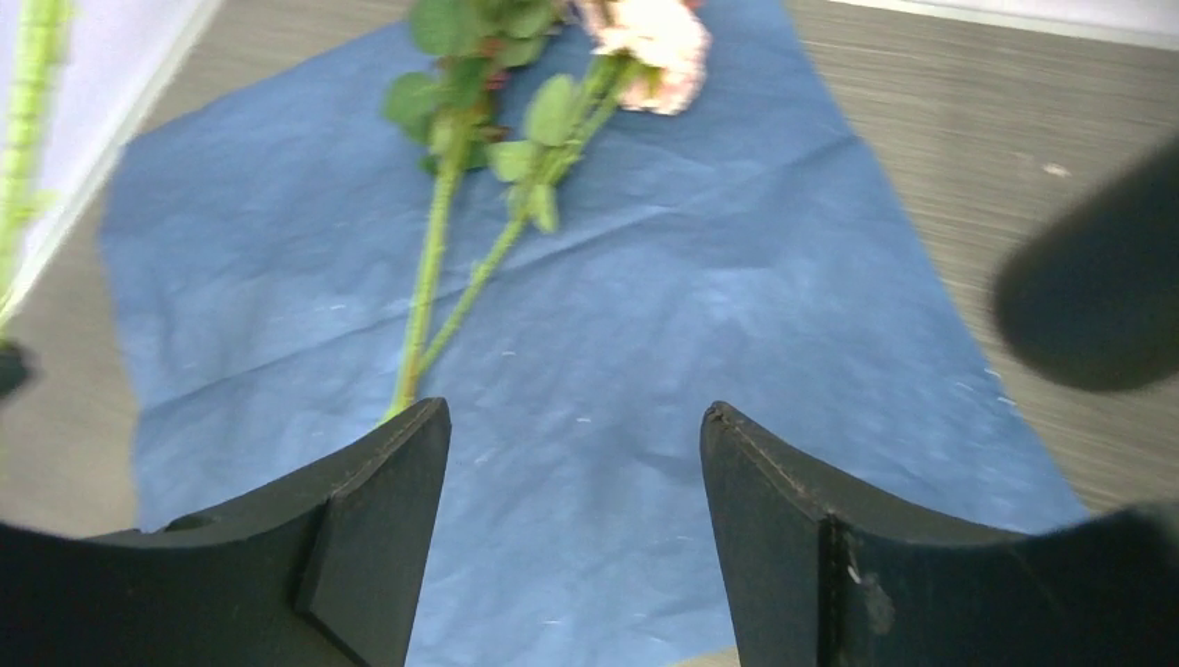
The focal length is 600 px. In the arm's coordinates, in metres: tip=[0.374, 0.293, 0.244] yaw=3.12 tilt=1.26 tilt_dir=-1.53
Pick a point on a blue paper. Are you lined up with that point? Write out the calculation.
Blue paper: at (730, 281)
Where the gripper would land if it went straight down: (644, 509)
Gap right in the picture ≈ 0.062 m
Gap up in the picture ≈ 0.139 m
Picture right, in the arm's axes = (cos(yaw), sin(yaw)) = (cos(3.12), sin(3.12)) = (-1.000, 0.022)
Picture up, in the arm's axes = (-sin(yaw), cos(yaw)) = (-0.022, -1.000)
Move = gap right × picture right + gap up × picture up = 0.062 × (-1.000, 0.022) + 0.139 × (-0.022, -1.000) = (-0.065, -0.138) m
Target = tip + move = (0.374, 0.293) + (-0.065, -0.138) = (0.309, 0.155) m
Length of the move = √((-0.065)² + (-0.138)²) = 0.153 m
Lined up (within 0.02 m)? 0.153 ≥ 0.02, so no
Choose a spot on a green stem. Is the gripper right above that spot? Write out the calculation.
Green stem: at (452, 167)
Where the gripper would land if it went straight down: (644, 509)
Gap right in the picture ≈ -0.121 m
Gap up in the picture ≈ 0.229 m
Picture right, in the arm's axes = (cos(yaw), sin(yaw)) = (cos(3.12), sin(3.12)) = (-1.000, 0.022)
Picture up, in the arm's axes = (-sin(yaw), cos(yaw)) = (-0.022, -1.000)
Move = gap right × picture right + gap up × picture up = -0.121 × (-1.000, 0.022) + 0.229 × (-0.022, -1.000) = (0.116, -0.232) m
Target = tip + move = (0.374, 0.293) + (0.116, -0.232) = (0.490, 0.061) m
Length of the move = √(0.116² + (-0.232)²) = 0.259 m
Lined up (within 0.02 m)? 0.259 ≥ 0.02, so no
